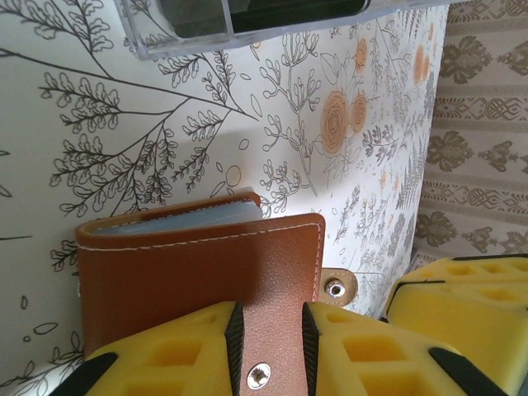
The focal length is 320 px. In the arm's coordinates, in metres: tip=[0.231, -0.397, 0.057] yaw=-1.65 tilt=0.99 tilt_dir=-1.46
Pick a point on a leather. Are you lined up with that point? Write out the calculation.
Leather: at (142, 280)
Where the gripper would land if it went straight down: (250, 306)
Gap right in the image ≈ -0.024 m
Gap up in the image ≈ 0.016 m
Image right, in the arm's axes = (cos(yaw), sin(yaw)) = (cos(-1.65), sin(-1.65)) = (-0.079, -0.997)
Image up, in the arm's axes = (-sin(yaw), cos(yaw)) = (0.997, -0.079)
Move = gap right · image right + gap up · image up = -0.024 · (-0.079, -0.997) + 0.016 · (0.997, -0.079) = (0.018, 0.023) m
New position = tip + move = (0.231, -0.397) + (0.018, 0.023) = (0.249, -0.374) m
Distance to move = √(0.018² + 0.023²) = 0.029 m
Lined up (within 0.02 m)? 0.029 ≥ 0.02, so no
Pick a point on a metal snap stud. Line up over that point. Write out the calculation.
Metal snap stud: at (259, 374)
Where the gripper would land if it went straight down: (250, 306)
Gap right in the image ≈ 0.002 m
Gap up in the image ≈ -0.027 m
Image right, in the arm's axes = (cos(yaw), sin(yaw)) = (cos(-1.65), sin(-1.65)) = (-0.079, -0.997)
Image up, in the arm's axes = (-sin(yaw), cos(yaw)) = (0.997, -0.079)
Move = gap right · image right + gap up · image up = 0.002 · (-0.079, -0.997) + (-0.027) · (0.997, -0.079) = (-0.027, 0.000) m
New position = tip + move = (0.231, -0.397) + (-0.027, 0.000) = (0.204, -0.397) m
Distance to move = √((-0.027)² + 0.000²) = 0.027 m
Already lined up (within 0.02 m)? 0.027 ≥ 0.02, so no
